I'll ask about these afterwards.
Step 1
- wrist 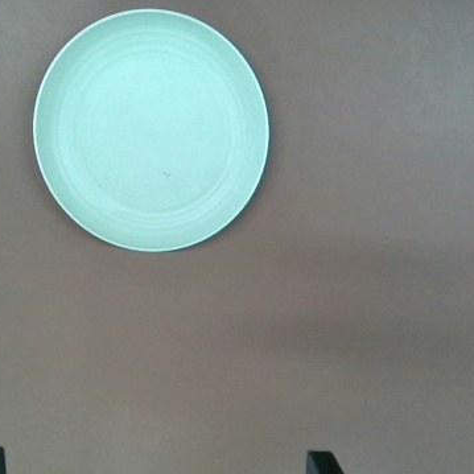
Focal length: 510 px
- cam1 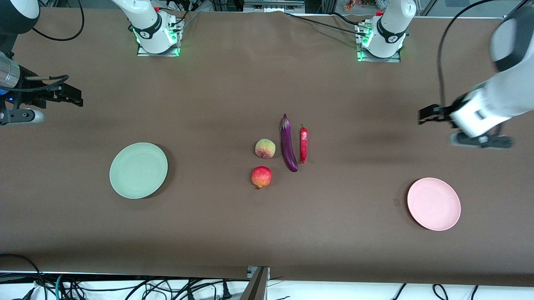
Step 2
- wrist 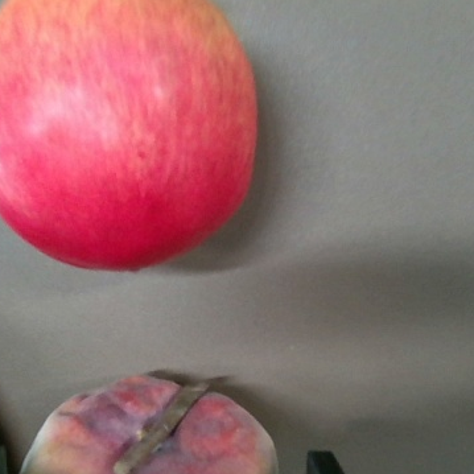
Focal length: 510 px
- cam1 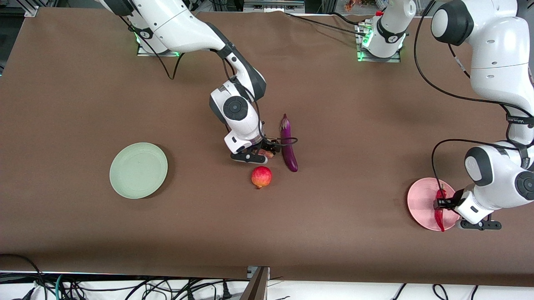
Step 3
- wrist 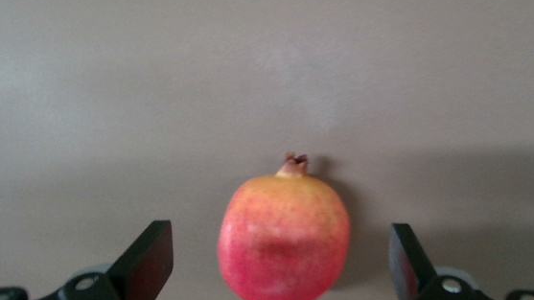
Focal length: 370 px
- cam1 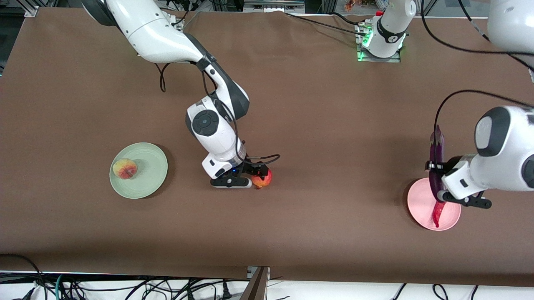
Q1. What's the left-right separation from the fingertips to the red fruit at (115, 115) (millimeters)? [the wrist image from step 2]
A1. left: 6 mm

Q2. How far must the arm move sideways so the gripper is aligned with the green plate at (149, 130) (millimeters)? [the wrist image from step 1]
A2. left: 30 mm

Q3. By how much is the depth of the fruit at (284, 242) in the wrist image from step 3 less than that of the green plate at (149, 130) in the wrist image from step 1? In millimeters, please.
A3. 321 mm

